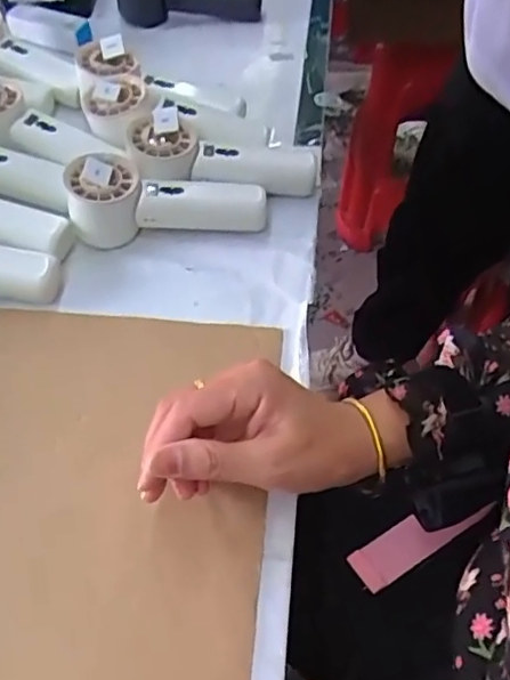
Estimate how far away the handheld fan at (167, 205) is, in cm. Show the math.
Edge pixels: (67, 212), (261, 189)
Real size: about 15.8 cm
Apparent size = sqrt((261 - 67)^2 + (212 - 189)^2) = 195 px
Focal length: about 660 px
Depth = focal length * real size / apparent size = 660 * 15.8 / 195 = 53.5 cm
